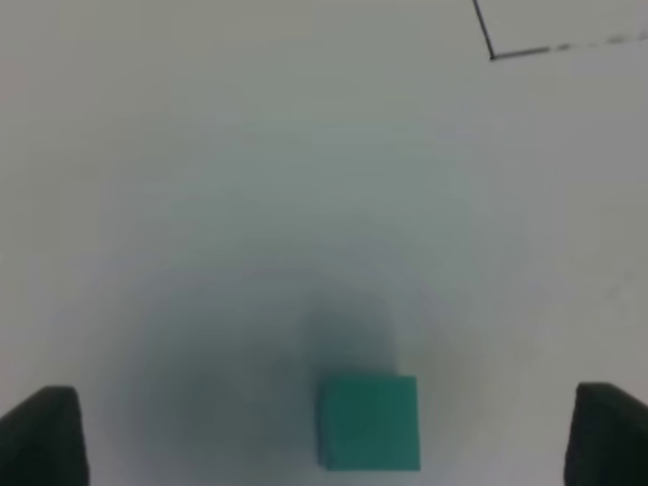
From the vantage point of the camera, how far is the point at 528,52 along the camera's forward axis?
15.86 inches

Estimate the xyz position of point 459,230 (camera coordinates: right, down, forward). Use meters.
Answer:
(0.072, -0.007, 0.363)

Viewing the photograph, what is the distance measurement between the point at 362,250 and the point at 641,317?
0.149 m

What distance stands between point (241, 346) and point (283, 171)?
9.7 cm

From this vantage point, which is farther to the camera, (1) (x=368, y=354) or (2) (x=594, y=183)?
(2) (x=594, y=183)

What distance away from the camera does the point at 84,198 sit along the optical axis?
35.1 cm

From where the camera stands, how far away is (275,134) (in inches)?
14.66

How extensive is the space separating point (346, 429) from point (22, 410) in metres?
0.198

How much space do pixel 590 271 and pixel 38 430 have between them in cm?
31.9

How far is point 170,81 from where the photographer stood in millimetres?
377

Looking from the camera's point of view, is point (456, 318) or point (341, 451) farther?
point (456, 318)

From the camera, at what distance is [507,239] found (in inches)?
14.33

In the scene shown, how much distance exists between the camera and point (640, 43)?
41.1 centimetres

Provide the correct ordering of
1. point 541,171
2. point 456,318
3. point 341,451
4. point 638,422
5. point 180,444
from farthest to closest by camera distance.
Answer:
point 541,171 → point 456,318 → point 180,444 → point 341,451 → point 638,422

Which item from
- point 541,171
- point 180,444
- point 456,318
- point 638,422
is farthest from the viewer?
point 541,171

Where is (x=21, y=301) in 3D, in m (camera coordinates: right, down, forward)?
(-0.147, 0.029, 0.332)

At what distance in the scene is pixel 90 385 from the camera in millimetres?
323

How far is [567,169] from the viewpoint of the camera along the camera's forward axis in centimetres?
38.0

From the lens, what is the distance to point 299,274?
13.70 inches

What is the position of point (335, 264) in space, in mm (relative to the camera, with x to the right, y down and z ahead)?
(6, 11, 351)

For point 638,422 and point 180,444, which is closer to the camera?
point 638,422

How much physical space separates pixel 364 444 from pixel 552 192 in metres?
0.180

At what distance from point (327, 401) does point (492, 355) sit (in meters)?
0.098
